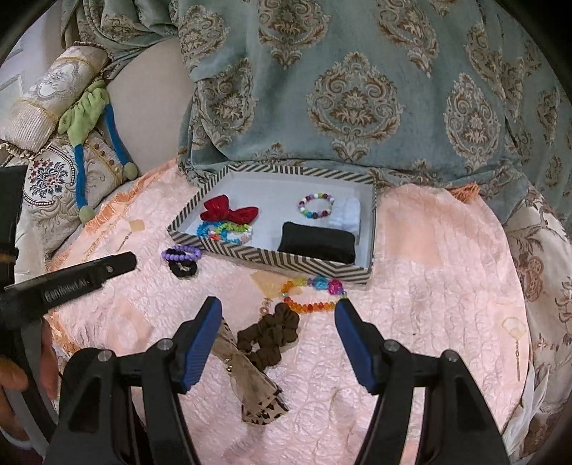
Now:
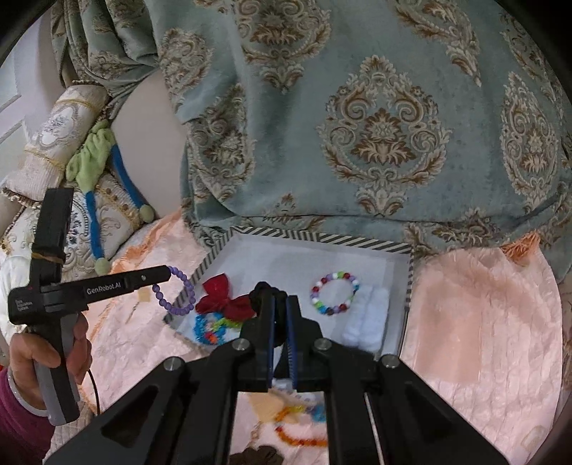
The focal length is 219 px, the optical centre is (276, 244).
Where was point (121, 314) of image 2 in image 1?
[111, 245]
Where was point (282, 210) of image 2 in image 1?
[272, 154]
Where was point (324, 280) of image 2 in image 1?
[307, 197]
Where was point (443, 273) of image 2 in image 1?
[398, 201]
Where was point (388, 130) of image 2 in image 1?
[358, 102]
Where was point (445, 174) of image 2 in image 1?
[399, 135]
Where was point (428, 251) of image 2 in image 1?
[386, 183]
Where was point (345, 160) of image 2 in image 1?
[325, 119]
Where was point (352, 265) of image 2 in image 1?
[329, 191]
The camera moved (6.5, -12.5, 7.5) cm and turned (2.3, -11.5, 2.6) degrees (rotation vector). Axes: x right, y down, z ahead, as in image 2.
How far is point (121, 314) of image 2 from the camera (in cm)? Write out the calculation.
Match in image 1: (111, 245)
Lens distortion: too large to triangulate
Estimated depth ≈ 38.8 cm
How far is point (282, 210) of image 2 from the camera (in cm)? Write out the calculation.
Match in image 1: (272, 154)
Lens distortion: too large to triangulate
Estimated depth ≈ 39.8 cm
